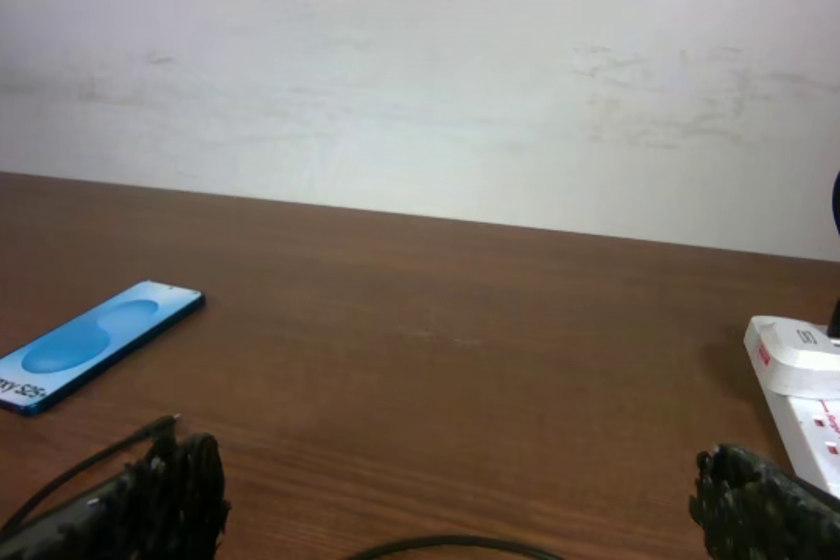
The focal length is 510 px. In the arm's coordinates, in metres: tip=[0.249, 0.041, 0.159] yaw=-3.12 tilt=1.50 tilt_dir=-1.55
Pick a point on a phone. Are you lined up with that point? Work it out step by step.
Phone: at (31, 378)
Going straight down, the gripper lands: below the image
Offset right in the image ≈ -0.308 m
Offset up in the image ≈ 0.206 m
Image right, in the arm's axes = (cos(yaw), sin(yaw)) = (cos(-3.12), sin(-3.12)) = (-1.000, -0.022)
Image up, in the arm's axes = (-sin(yaw), cos(yaw)) = (0.022, -1.000)
Move = offset right × image right + offset up × image up = -0.308 × (-1.000, -0.022) + 0.206 × (0.022, -1.000) = (0.313, -0.199) m
Goal = tip + move = (0.249, 0.041) + (0.313, -0.199) = (0.562, -0.158) m
Distance to move = √(0.313² + (-0.199)²) = 0.371 m
Lined up (within 0.02 m)? 0.371 ≥ 0.02, so no
